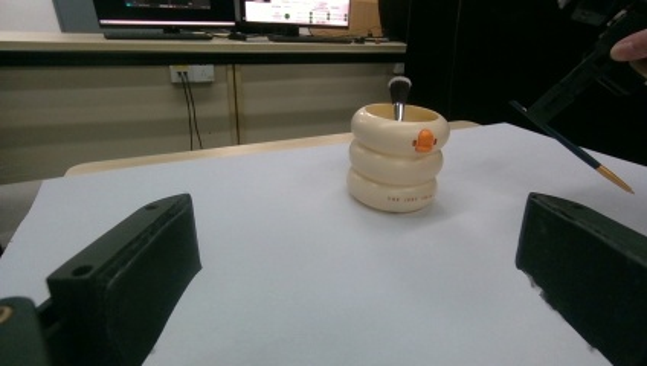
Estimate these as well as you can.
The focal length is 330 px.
Any idea how wide the cream holder is?
I'd estimate 9.4 cm.
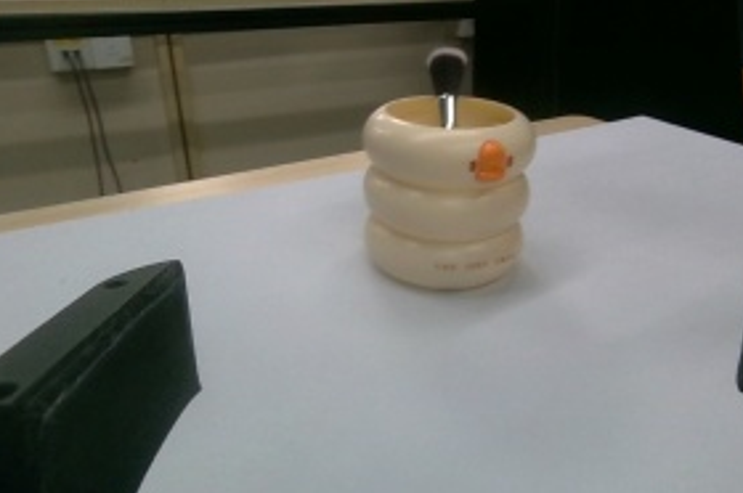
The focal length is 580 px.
Any idea how wide the cup is?
I'd estimate 9.7 cm.
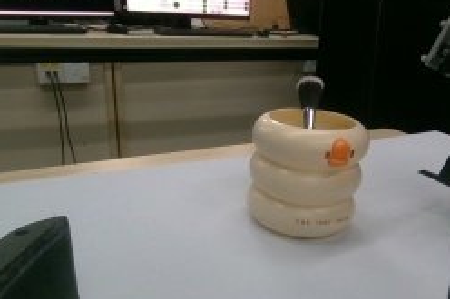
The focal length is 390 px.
Any idea how wide the ringed cream pen holder is?
I'd estimate 9.4 cm.
